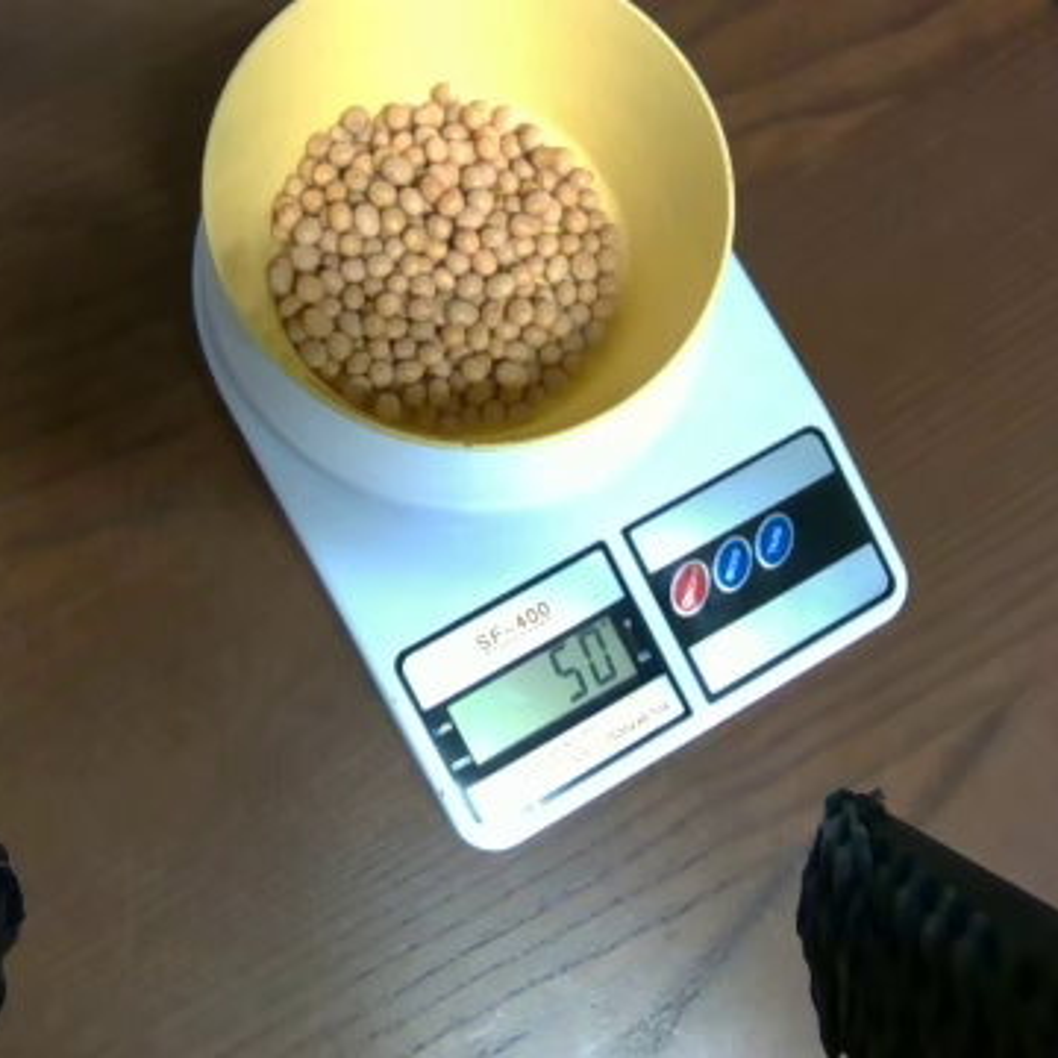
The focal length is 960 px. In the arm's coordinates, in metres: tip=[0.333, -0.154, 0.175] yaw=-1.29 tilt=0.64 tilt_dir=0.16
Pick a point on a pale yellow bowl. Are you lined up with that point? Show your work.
Pale yellow bowl: at (568, 60)
Where the gripper would land, going straight down: (350, 765)
Gap right in the image ~ 0.049 m
Gap up in the image ~ 0.175 m
Image right, in the arm's axes = (cos(yaw), sin(yaw)) = (cos(-1.29), sin(-1.29)) = (0.277, -0.961)
Image up, in the arm's axes = (-sin(yaw), cos(yaw)) = (0.961, 0.277)
Move = gap right * image right + gap up * image up = 0.049 * (0.277, -0.961) + 0.175 * (0.961, 0.277) = (0.182, 0.001) m
Target = tip + move = (0.333, -0.154) + (0.182, 0.001) = (0.515, -0.153) m
Distance to move = sqrt(0.182**2 + 0.001**2) = 0.182 m
Lined up (within 0.02 m)? 0.182 >= 0.02, so no
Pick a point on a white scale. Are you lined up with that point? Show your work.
White scale: at (574, 627)
Where the gripper would land, going straight down: (350, 765)
Gap right in the image ~ 0.060 m
Gap up in the image ~ 0.039 m
Image right, in the arm's axes = (cos(yaw), sin(yaw)) = (cos(-1.29), sin(-1.29)) = (0.277, -0.961)
Image up, in the arm's axes = (-sin(yaw), cos(yaw)) = (0.961, 0.277)
Move = gap right * image right + gap up * image up = 0.060 * (0.277, -0.961) + 0.039 * (0.961, 0.277) = (0.054, -0.047) m
Target = tip + move = (0.333, -0.154) + (0.054, -0.047) = (0.387, -0.201) m
Distance to move = sqrt(0.054**2 + (-0.047)**2) = 0.072 m
Lined up (within 0.02 m)? 0.072 >= 0.02, so no
